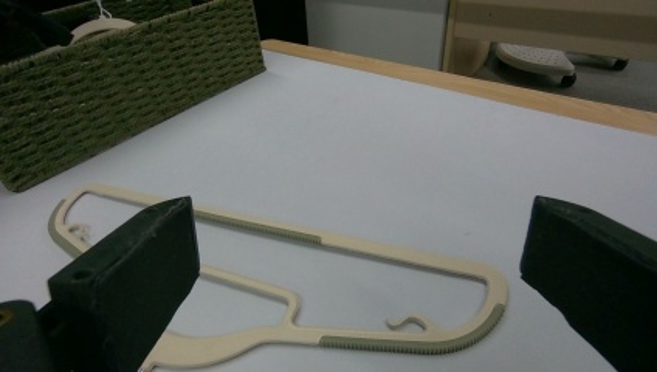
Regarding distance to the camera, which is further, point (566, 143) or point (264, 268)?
point (566, 143)

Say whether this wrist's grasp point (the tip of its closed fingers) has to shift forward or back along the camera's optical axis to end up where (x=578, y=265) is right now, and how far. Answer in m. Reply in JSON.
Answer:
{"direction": "back", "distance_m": 0.038}

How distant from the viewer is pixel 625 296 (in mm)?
65

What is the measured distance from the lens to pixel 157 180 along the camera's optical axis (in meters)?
0.354

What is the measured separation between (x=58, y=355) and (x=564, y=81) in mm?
1953

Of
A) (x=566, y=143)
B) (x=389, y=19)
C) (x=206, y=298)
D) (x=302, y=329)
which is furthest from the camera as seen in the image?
(x=389, y=19)

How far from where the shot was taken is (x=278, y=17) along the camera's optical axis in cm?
130.9

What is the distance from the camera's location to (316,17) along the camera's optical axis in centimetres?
165.4

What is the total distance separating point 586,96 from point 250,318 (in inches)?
70.14

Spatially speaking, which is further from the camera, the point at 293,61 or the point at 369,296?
the point at 293,61

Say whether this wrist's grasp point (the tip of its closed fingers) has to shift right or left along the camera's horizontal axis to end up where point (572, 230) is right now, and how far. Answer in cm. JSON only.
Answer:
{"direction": "right", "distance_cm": 4.5}

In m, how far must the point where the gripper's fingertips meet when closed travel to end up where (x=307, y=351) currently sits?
0.133

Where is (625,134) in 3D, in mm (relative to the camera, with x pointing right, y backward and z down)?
(299, -335, -53)

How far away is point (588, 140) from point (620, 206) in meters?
0.095

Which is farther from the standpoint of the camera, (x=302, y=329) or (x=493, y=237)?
(x=493, y=237)

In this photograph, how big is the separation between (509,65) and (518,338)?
6.245 feet

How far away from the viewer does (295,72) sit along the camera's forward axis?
537 mm

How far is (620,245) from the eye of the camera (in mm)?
66

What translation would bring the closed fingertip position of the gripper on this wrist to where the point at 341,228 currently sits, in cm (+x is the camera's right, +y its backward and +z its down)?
(0.3, -16.6, 2.6)

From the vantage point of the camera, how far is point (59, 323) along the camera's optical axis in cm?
5.9

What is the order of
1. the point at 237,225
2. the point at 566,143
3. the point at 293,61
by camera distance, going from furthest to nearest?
the point at 293,61, the point at 566,143, the point at 237,225

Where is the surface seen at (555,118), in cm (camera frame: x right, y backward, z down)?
(25.1, -36.7, -7.5)

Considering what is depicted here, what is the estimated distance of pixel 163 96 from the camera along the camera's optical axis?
0.439 metres

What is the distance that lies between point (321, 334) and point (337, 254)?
2.51 inches

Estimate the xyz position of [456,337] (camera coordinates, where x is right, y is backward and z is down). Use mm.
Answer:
(77, -200, 90)

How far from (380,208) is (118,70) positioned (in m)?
0.343

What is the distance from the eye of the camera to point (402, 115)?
1.324 feet
